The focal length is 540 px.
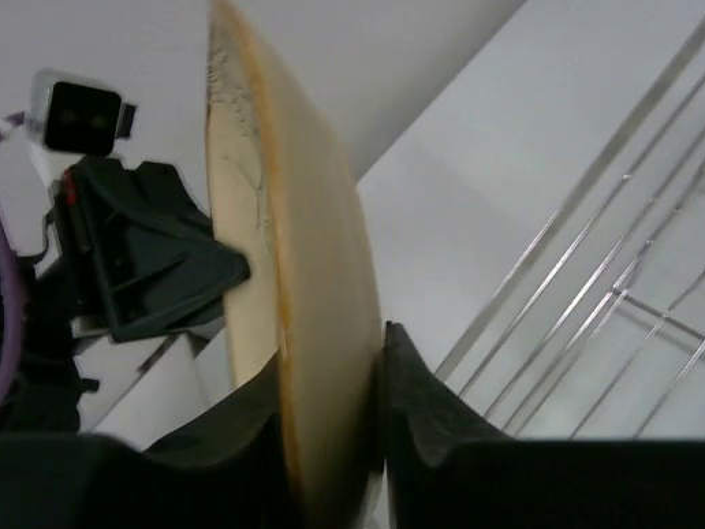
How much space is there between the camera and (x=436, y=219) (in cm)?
53.1

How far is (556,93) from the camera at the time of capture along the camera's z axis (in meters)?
0.505

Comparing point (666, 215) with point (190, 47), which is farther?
point (190, 47)

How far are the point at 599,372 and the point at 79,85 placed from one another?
37.2cm

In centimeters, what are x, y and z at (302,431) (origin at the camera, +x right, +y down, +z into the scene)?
(-0.8, 2.6, 8.3)

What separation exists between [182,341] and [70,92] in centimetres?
46.6

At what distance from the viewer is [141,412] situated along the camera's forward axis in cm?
70.2

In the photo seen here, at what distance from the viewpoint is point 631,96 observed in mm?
450

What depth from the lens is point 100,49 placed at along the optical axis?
0.511 meters

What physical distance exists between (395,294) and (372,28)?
29.8 cm

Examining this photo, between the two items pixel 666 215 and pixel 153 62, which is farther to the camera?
pixel 153 62

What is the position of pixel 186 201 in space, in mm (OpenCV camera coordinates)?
(-93, -35, 307)

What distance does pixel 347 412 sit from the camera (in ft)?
0.327

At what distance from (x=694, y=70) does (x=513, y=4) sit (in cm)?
27.4

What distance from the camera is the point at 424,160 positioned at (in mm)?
581

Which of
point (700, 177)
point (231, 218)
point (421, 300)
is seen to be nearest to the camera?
point (231, 218)

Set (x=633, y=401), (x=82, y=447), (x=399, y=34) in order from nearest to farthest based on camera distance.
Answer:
(x=82, y=447)
(x=633, y=401)
(x=399, y=34)

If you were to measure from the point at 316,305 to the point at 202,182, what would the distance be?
0.564 m

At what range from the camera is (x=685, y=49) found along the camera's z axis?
1.045 feet

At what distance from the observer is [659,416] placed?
33.1 cm

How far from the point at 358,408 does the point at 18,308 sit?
11.38 inches

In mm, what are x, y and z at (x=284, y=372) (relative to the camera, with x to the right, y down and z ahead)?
(-10, 17, 83)

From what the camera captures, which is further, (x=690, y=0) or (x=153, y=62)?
(x=153, y=62)
